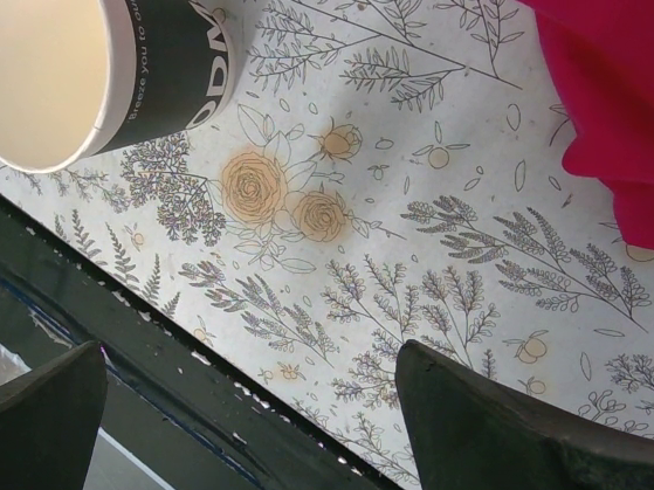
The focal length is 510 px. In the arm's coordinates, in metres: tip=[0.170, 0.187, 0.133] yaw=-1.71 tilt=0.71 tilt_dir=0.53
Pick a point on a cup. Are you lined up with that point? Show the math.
Cup: pixel (84, 76)
Where the gripper would land, going straight down: (374, 247)
Error right in the image ≈ -0.078 m
Error up in the image ≈ 0.079 m
Image right, in the arm's axes = (cos(yaw), sin(yaw)) = (cos(-1.71), sin(-1.71)) = (-0.139, -0.990)
Image up, in the arm's axes = (-sin(yaw), cos(yaw)) = (0.990, -0.139)
Move = error right × image right + error up × image up = -0.078 × (-0.139, -0.990) + 0.079 × (0.990, -0.139) = (0.089, 0.066) m
Target = tip + move = (0.170, 0.187) + (0.089, 0.066) = (0.259, 0.253) m
Length of the move = √(0.089² + 0.066²) = 0.111 m
Lined up (within 0.02 m)? 0.111 ≥ 0.02, so no
